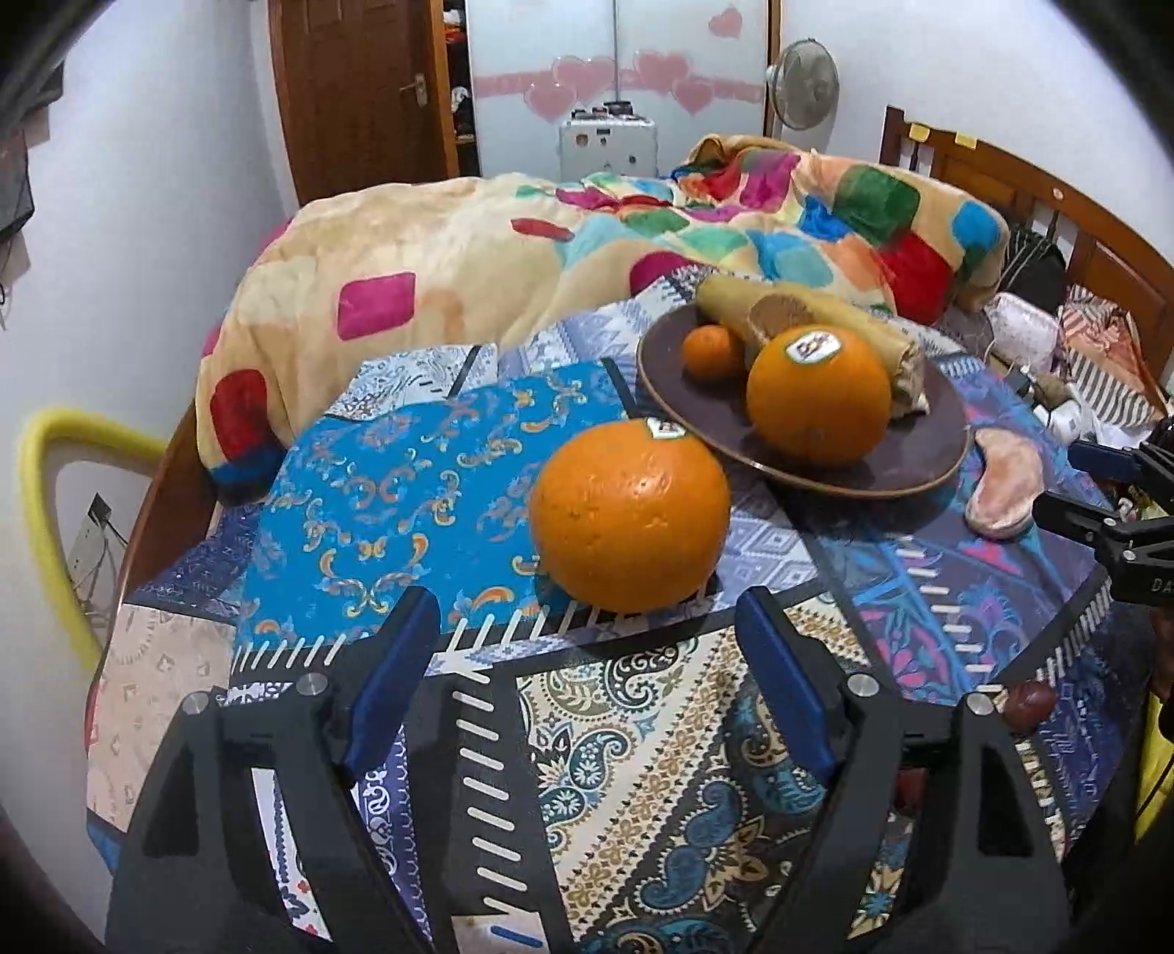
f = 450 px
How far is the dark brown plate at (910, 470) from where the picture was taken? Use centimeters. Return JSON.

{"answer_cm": 17.1}

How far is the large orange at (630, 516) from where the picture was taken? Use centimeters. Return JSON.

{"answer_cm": 11.9}

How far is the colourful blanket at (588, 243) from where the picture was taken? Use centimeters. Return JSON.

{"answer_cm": 43.3}

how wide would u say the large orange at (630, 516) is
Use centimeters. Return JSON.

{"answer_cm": 6.2}

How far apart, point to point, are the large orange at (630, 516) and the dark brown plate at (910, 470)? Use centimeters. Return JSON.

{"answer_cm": 14.9}

